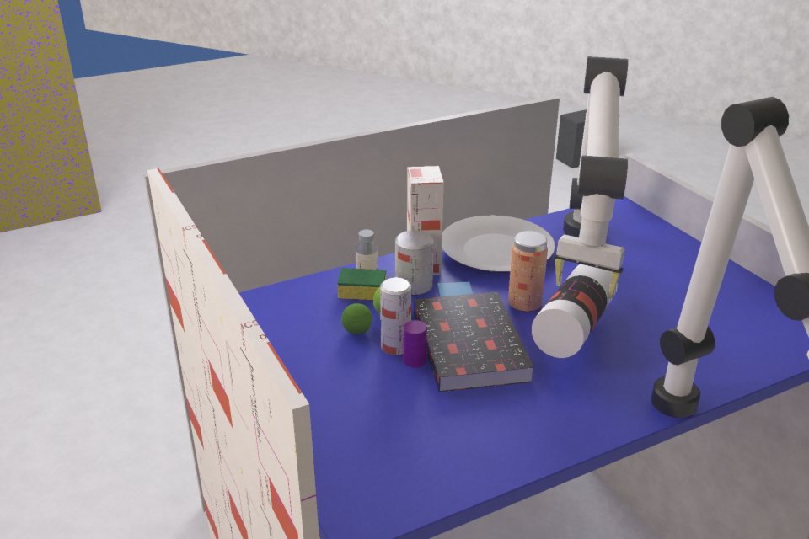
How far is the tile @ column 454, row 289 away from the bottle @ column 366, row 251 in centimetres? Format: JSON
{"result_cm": 19}
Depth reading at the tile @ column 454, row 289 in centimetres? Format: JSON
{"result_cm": 165}
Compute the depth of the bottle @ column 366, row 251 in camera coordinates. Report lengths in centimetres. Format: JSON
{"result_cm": 166}
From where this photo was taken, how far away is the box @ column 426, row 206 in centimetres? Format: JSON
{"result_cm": 162}
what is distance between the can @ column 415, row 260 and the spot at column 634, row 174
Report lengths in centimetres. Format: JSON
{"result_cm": 67}
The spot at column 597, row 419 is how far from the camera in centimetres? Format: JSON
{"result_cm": 133}
